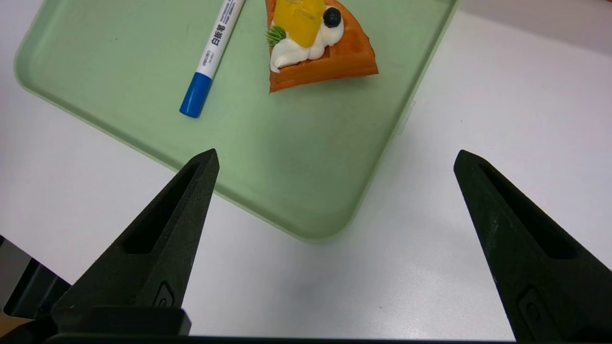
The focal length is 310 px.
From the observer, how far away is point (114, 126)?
0.978 feet

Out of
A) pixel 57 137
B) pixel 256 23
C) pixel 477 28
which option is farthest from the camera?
pixel 57 137

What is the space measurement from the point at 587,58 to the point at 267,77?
25.2 centimetres

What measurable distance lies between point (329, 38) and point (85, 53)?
0.859 feet

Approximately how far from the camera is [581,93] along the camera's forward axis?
230 millimetres

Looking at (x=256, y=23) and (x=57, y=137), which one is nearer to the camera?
(x=256, y=23)

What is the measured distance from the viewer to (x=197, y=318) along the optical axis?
0.852 feet

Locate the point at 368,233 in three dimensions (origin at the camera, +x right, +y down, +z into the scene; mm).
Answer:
(47, 47, 244)

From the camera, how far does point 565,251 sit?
0.247 ft

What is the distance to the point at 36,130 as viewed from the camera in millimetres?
316

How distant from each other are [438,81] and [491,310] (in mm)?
178

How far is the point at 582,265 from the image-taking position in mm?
70

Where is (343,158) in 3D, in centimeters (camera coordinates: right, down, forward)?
(2.8, -1.2, 25.4)

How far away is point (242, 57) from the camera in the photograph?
0.282 meters

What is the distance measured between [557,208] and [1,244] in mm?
605

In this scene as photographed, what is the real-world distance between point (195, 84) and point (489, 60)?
0.801 ft

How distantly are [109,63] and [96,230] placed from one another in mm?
165

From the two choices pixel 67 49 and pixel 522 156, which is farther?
pixel 67 49

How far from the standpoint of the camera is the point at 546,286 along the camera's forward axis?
0.226 feet

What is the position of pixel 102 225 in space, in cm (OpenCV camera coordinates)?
(-19.4, 4.8, 28.9)

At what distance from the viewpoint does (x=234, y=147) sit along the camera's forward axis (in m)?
0.273

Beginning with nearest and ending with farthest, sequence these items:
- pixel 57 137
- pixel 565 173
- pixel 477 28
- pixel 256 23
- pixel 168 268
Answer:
1. pixel 168 268
2. pixel 565 173
3. pixel 477 28
4. pixel 256 23
5. pixel 57 137
